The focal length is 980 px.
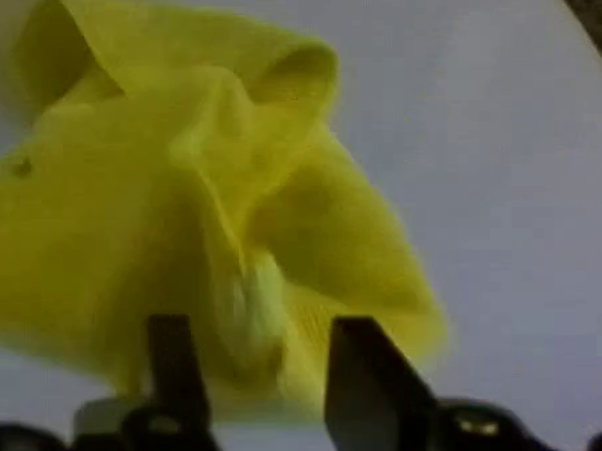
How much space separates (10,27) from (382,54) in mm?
179

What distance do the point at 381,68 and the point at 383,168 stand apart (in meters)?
0.052

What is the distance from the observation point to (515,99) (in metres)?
0.526

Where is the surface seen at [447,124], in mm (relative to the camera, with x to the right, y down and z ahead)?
(70, -50, 517)

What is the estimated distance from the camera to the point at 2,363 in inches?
18.68

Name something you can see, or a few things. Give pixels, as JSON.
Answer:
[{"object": "towel", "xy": [99, 227]}]

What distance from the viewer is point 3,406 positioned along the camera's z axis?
483 mm

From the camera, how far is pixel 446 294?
555 mm

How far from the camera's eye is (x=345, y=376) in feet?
0.557

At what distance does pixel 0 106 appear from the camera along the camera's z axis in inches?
16.93

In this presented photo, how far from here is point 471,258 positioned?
21.74 inches

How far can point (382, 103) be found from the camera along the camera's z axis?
1.638ft

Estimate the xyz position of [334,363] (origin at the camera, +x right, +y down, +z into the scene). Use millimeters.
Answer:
(5, 24, 175)
